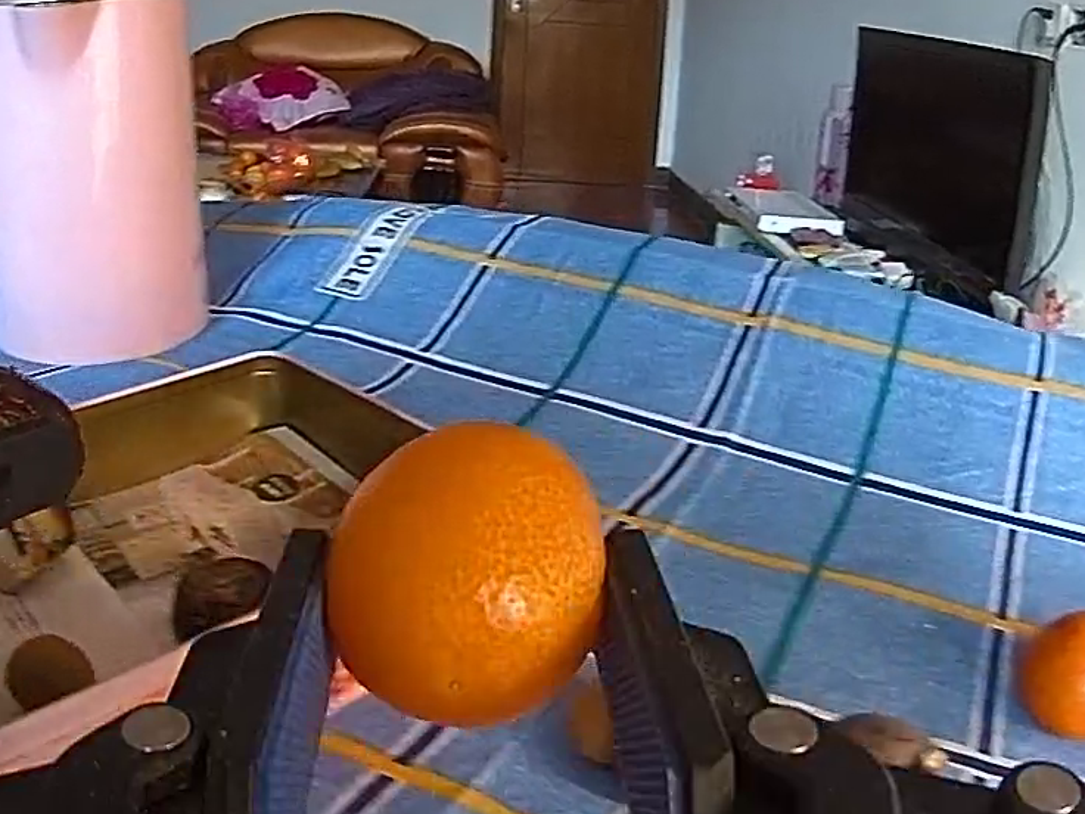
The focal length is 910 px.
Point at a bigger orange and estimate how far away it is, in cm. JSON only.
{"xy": [468, 546], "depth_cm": 10.1}
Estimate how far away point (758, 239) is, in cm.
214.4
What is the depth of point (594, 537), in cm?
10.8
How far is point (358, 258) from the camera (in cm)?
55.7
